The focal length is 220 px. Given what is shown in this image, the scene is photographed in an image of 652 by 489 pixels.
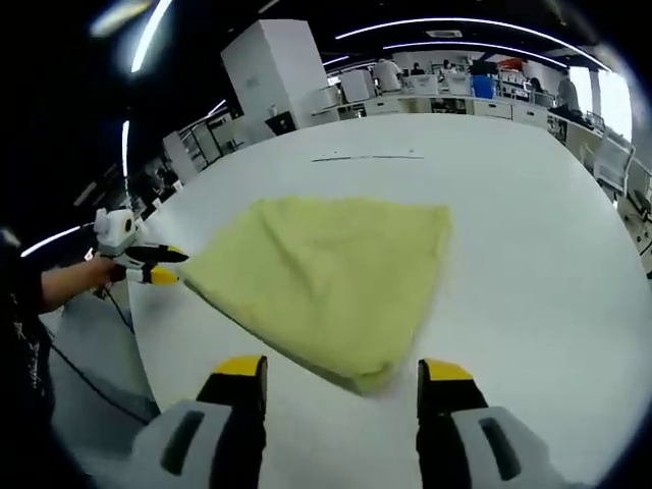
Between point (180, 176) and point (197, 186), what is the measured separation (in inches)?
220.29

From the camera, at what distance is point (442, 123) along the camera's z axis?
0.55 meters

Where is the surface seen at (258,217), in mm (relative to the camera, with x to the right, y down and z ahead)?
(-141, -74, 359)

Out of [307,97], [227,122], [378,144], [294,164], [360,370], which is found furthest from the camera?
[227,122]

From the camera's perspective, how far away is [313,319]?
7.09 inches

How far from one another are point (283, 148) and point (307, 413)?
0.93m

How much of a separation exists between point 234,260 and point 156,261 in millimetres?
180

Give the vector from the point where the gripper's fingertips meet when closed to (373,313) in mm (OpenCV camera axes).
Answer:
(18, -12, 38)

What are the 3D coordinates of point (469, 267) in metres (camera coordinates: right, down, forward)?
(0.121, 0.008, 0.171)

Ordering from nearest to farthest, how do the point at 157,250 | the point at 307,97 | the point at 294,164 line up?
the point at 157,250, the point at 294,164, the point at 307,97

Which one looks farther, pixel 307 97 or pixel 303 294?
pixel 307 97

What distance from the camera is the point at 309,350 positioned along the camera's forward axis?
6.19 inches

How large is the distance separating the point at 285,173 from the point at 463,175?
416 millimetres

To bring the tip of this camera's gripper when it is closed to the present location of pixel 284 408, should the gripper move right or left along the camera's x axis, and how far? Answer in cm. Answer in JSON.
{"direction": "left", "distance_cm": 5.0}

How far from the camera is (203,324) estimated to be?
0.21 metres

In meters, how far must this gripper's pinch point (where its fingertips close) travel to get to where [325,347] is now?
0.04

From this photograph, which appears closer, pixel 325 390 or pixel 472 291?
pixel 325 390

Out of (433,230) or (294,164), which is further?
(294,164)

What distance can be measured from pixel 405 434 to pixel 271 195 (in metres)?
0.45

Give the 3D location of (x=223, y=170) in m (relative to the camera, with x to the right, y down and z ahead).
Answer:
(-0.624, -0.487, 0.985)

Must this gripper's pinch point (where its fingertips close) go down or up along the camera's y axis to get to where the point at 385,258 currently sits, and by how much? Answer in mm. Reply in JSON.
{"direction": "up", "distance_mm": 56}

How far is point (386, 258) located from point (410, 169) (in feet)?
0.74

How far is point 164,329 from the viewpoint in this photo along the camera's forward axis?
22.4cm

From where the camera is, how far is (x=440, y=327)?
14.2cm

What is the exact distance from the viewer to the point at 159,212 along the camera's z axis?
1.01m

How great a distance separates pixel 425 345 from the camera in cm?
13.7

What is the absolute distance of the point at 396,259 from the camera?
0.20 meters
